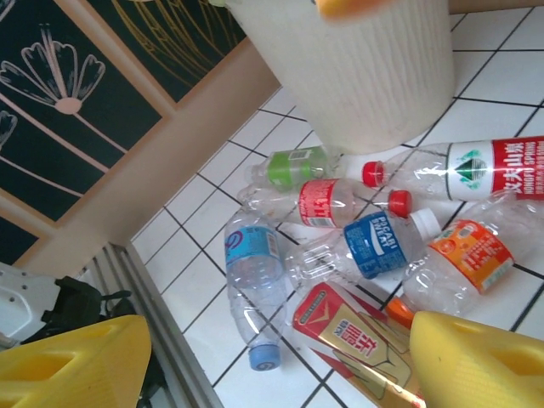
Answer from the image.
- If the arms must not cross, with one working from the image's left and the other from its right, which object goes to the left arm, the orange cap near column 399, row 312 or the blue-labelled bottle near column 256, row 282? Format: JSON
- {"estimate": "the blue-labelled bottle"}
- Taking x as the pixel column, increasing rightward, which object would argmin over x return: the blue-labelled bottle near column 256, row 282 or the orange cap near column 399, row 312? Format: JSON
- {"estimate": "the blue-labelled bottle"}
